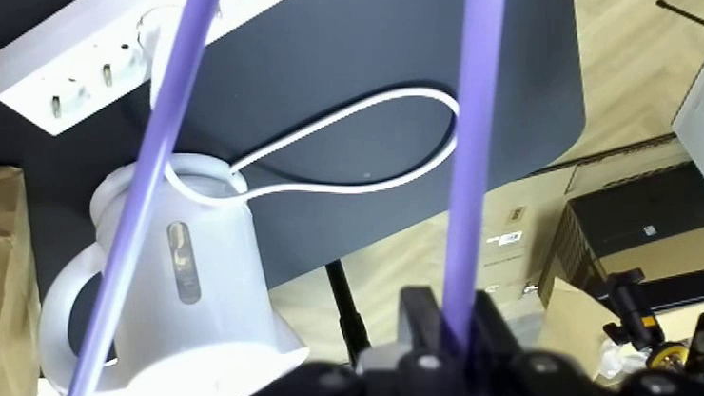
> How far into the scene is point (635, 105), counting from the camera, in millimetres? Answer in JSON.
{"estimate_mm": 2201}
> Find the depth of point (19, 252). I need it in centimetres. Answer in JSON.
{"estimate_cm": 50.8}
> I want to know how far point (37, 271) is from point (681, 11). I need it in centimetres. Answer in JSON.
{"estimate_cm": 177.8}
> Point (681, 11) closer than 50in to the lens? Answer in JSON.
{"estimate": false}
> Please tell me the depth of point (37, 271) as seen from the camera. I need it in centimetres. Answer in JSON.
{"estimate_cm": 64.8}
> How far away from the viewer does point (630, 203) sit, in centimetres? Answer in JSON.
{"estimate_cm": 247.8}
